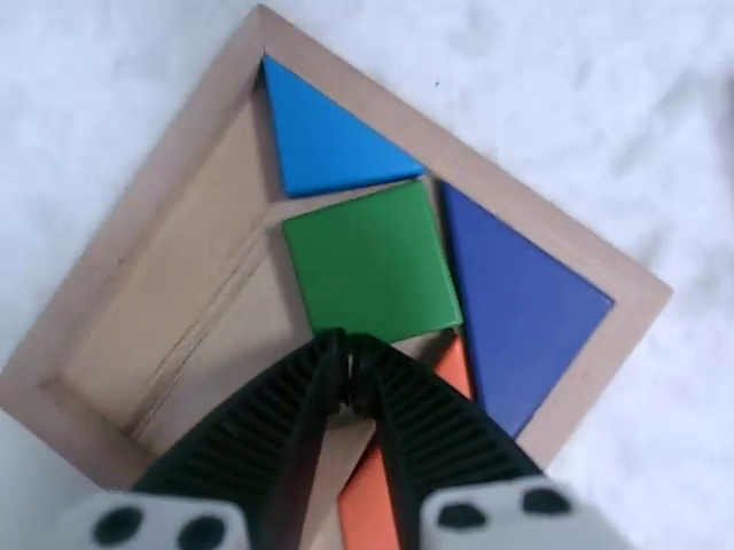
Please estimate how far the green square at (367,264) lies from the wooden tray at (158,185).

roughly 2.3 in

Is point (75,415) farther from the camera than point (317,421), or is it the other way around?

point (75,415)

What's the as-the-crow-flies distance from point (221,484) to point (179,370)?

roughly 2.5 in

Report the depth value at the green square at (367,264).

roughly 5.1 in

From the camera's point of view, which is nearer: point (221,484) or the wooden tray at (158,185)?

point (221,484)

So how far away from us is point (34,363) in this picture?

roughly 5.4 in

Let me know the depth of point (137,285).

roughly 5.4 in

